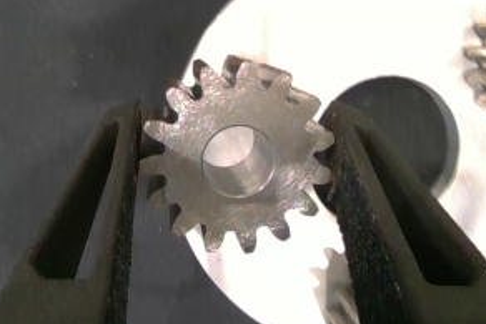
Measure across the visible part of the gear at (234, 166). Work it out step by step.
Real size ≈ 3.6 cm
Endpoints: (229, 231), (244, 61)
Size in pixels = √((244 − 229)² + (231 − 61)²) = 171 px
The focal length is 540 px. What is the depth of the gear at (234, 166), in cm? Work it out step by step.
Distance = focal length × real size / size in pixels = 540 × 3.6 / 171 = 11.4 cm
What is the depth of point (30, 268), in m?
0.078
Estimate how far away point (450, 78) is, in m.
0.173
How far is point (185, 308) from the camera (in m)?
0.186
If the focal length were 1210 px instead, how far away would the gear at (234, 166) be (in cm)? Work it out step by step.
Distance = focal length × real size / size in pixels = 1210 × 3.6 / 171 = 25.5 cm
